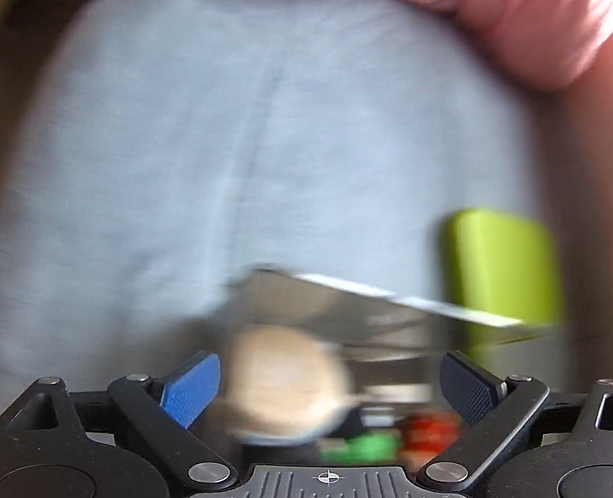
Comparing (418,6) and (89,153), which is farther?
(418,6)

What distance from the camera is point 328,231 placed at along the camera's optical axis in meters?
0.401

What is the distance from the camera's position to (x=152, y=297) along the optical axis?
296 millimetres

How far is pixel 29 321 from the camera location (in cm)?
24.2

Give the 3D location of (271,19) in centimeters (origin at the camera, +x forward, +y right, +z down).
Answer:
(44.9, -4.7, -29.0)

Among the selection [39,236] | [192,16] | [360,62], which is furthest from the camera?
[360,62]

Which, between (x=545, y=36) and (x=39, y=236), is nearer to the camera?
(x=39, y=236)

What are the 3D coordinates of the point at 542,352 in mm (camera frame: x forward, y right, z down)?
(497, 340, 148)

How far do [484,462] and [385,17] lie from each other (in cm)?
66.8

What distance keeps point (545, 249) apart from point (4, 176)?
0.682m

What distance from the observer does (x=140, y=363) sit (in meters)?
0.276

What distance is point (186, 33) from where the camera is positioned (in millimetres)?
376

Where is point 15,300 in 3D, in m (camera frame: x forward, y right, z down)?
(0.241, -0.217, 0.036)

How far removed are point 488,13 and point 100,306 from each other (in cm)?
73.3

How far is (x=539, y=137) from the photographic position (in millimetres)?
700

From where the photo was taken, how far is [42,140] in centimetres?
28.0

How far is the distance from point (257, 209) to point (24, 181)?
0.213 metres

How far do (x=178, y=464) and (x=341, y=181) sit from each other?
385mm

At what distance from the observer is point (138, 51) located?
1.120ft

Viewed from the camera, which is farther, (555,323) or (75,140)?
(555,323)

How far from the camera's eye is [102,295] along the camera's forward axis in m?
0.276

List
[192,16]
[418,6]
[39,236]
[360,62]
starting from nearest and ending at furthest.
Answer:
[39,236]
[192,16]
[360,62]
[418,6]

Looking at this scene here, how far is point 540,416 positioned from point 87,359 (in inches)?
11.19
